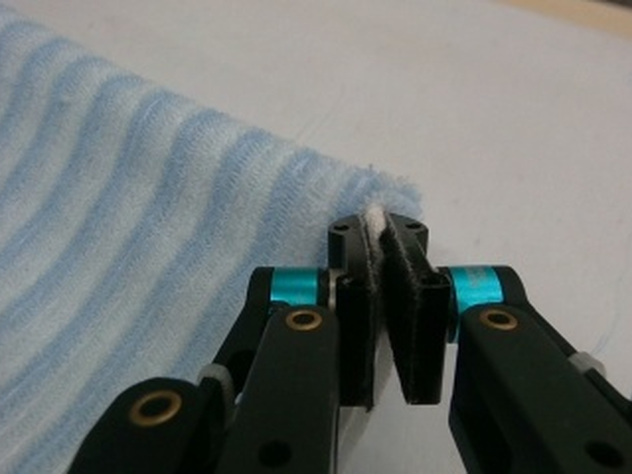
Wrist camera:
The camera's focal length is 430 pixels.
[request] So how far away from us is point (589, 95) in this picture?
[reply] 19.6 cm.
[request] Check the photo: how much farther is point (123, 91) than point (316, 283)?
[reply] 8.1 cm.
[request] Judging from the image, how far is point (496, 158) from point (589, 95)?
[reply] 6.6 cm.
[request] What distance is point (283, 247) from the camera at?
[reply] 11.4 cm.
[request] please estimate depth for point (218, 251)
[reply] 11.9 cm.
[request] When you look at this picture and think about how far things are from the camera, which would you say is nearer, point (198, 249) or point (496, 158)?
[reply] Point (198, 249).
